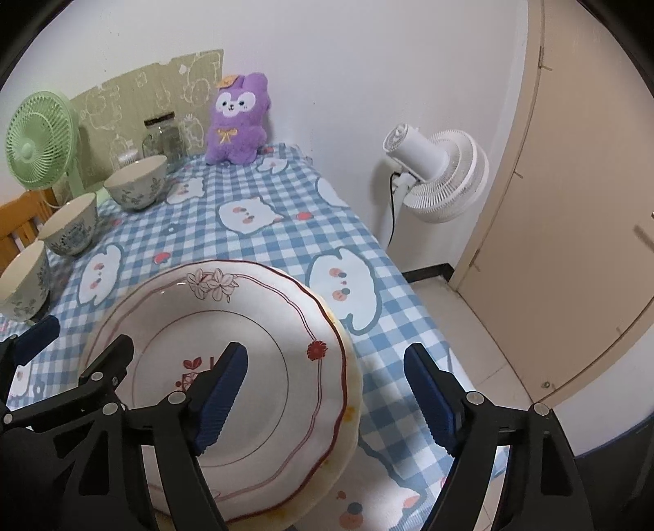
the spot at pixel (403, 230) distance from viewpoint = 0.976 m
nearest pick (the spot at pixel (403, 257), the spot at pixel (286, 300)) = The spot at pixel (286, 300)
camera depth of the spot at pixel (320, 88) = 0.499 m
farther from lens, the spot at pixel (494, 164) or the spot at pixel (252, 131) = The spot at pixel (494, 164)
range the spot at pixel (252, 131) to the spot at pixel (286, 300) = 0.433 m
the spot at pixel (172, 292) distance to camera = 0.167 m
